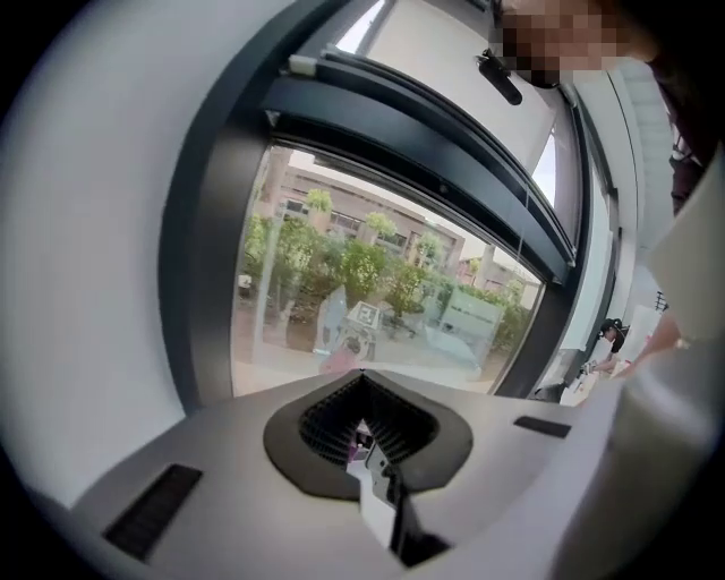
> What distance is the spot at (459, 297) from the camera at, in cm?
The camera sees the spot at (459, 297) at a depth of 36.5 centimetres.
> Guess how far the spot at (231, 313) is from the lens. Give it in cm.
From the lens, the spot at (231, 313) is about 22.6 centimetres away.
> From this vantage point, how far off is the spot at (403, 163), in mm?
The depth of the spot at (403, 163) is 190 millimetres.
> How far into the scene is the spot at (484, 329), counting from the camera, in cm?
The camera sees the spot at (484, 329) at a depth of 41.7 centimetres.
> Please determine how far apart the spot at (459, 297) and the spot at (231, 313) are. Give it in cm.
The direct distance between the spot at (459, 297) and the spot at (231, 313) works out to 44.9 centimetres.
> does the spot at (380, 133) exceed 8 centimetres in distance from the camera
Yes.
